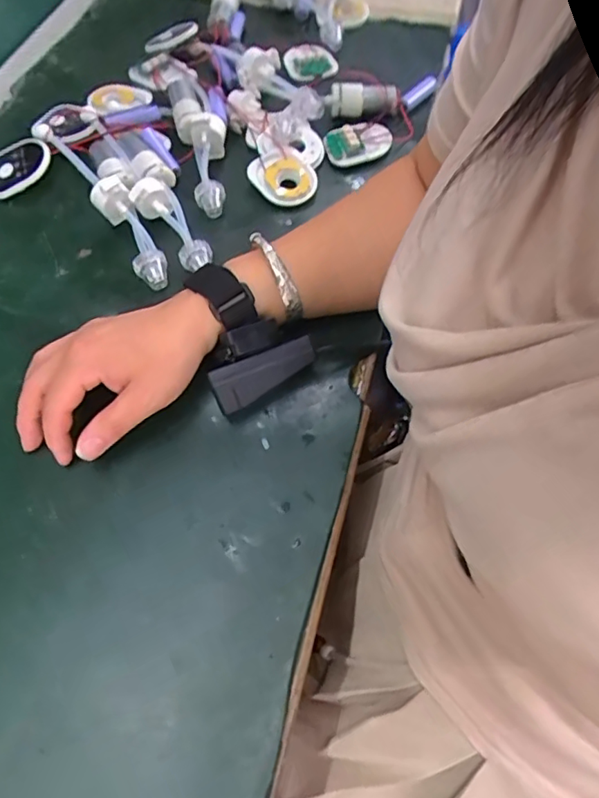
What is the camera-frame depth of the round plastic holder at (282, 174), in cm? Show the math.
Edges: (259, 157), (304, 205)
Real size across the line of sight ≈ 5.6 cm
Size in the image = √((304 - 259)² + (205 - 157)²) = 66 px
Focal length ≈ 550 px
Distance from the camera = focal length · real size / size in the image = 550 · 5.6 / 66 = 46.7 cm
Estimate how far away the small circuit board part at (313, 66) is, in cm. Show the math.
Edges: (283, 63), (337, 63)
Real size across the line of sight ≈ 5.7 cm
Size in the image = 337 - 283 = 54 px
Distance from the camera = focal length · real size / size in the image = 550 · 5.7 / 54 = 58.1 cm
